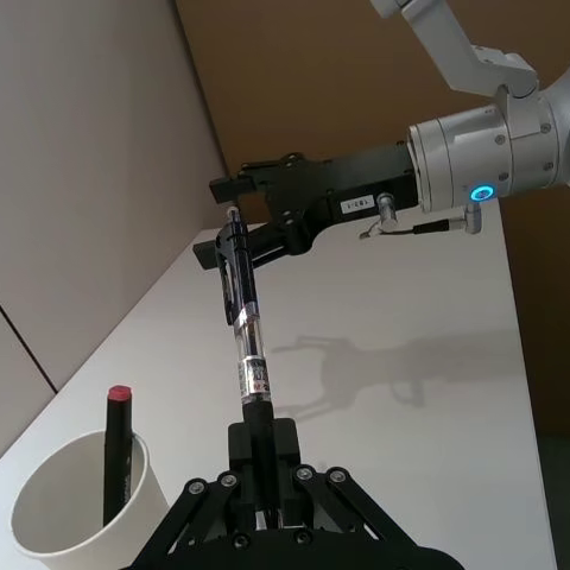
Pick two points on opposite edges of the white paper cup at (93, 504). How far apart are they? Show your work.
True span ≈ 8.6 cm
Opposite edges: (12, 534), (156, 482)
Span in pixels = √((156 − 12)² + (534 − 482)²) = 153 px
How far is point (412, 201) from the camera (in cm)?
30.4
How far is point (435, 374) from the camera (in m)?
0.436
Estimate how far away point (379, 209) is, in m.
0.304
